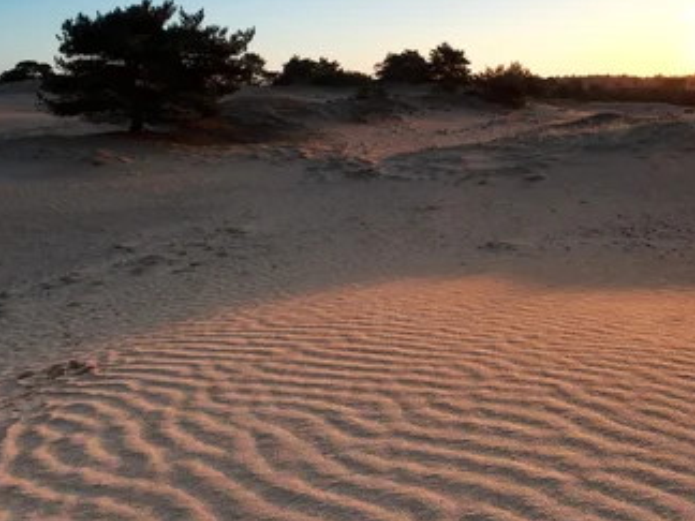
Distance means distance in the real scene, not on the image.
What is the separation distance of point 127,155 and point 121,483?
1660cm

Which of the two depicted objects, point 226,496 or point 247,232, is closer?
point 226,496

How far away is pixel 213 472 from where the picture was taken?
4050 mm

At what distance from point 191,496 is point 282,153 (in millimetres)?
17127

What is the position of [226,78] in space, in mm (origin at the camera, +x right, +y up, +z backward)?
(-3289, 4948, -22099)

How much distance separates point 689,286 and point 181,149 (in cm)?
1493

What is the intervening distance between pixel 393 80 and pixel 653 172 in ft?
81.4

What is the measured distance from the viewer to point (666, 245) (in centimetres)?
1079

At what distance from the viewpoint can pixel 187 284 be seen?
9.79m

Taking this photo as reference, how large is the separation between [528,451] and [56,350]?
489cm

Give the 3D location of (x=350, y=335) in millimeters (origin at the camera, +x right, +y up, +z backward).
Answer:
(26, -609, -6604)

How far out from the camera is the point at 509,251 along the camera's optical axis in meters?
10.8

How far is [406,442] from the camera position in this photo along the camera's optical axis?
4.23 m

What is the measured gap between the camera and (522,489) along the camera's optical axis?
3.60m

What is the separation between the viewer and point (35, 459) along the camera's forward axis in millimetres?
4498

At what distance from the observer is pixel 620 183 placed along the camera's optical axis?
14.7 m

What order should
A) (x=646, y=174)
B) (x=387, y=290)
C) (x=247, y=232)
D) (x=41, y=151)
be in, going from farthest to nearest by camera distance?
(x=41, y=151) > (x=646, y=174) > (x=247, y=232) > (x=387, y=290)

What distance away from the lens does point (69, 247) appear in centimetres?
1233

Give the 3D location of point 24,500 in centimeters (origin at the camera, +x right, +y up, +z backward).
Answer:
(-157, -117, -396)

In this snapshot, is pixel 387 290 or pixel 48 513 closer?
pixel 48 513

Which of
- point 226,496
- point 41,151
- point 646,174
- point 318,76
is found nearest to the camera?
point 226,496

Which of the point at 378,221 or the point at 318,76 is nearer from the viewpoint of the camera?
the point at 378,221

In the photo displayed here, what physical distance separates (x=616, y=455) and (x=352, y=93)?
114ft
